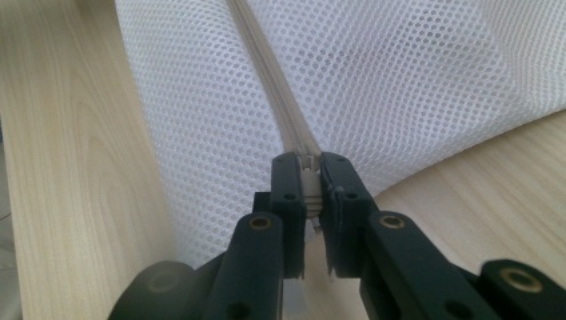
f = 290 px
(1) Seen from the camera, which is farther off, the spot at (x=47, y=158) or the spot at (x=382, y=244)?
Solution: The spot at (x=47, y=158).
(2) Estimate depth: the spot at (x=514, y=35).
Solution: 16.5 cm.
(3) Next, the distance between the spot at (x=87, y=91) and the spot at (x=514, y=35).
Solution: 30.8 cm.
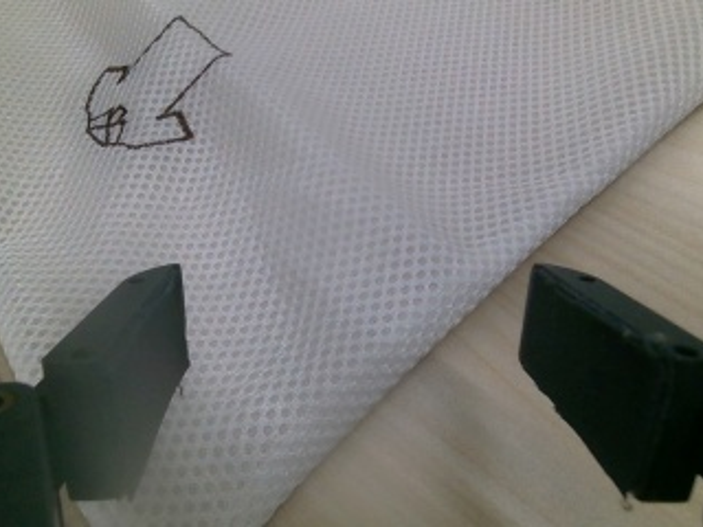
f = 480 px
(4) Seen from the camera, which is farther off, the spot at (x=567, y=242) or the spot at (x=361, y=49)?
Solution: The spot at (x=361, y=49).
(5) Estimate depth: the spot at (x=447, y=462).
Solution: 12.6 cm.
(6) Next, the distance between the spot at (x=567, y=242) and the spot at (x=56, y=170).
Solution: 18.1 cm.
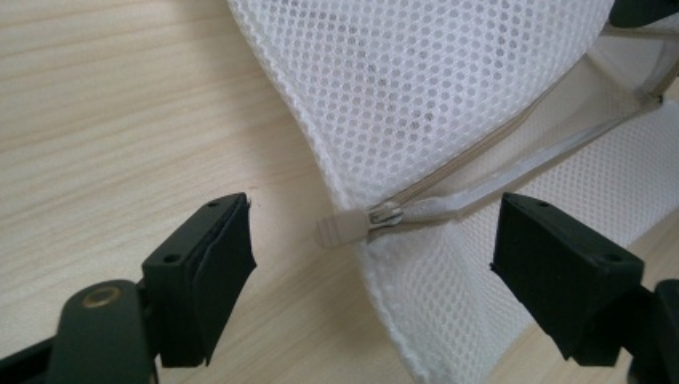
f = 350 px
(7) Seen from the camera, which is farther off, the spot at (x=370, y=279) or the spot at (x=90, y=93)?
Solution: The spot at (x=90, y=93).
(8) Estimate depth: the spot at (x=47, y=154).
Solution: 13.7 cm.
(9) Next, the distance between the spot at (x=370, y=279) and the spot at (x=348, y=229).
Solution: 2.1 cm.
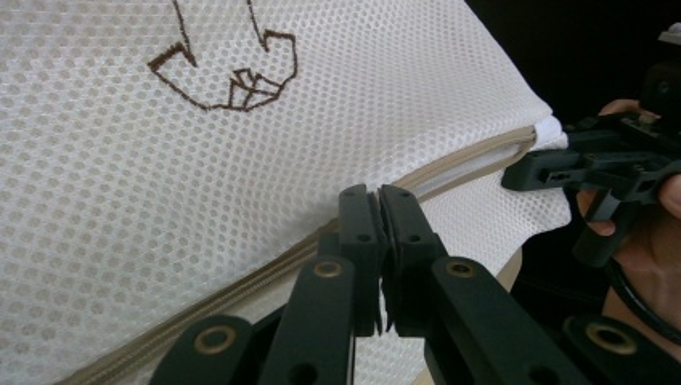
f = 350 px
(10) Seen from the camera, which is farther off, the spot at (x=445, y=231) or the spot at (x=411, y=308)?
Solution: The spot at (x=445, y=231).
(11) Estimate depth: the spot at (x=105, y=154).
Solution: 9.2 cm.
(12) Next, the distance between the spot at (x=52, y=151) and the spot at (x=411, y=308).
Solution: 9.5 cm.
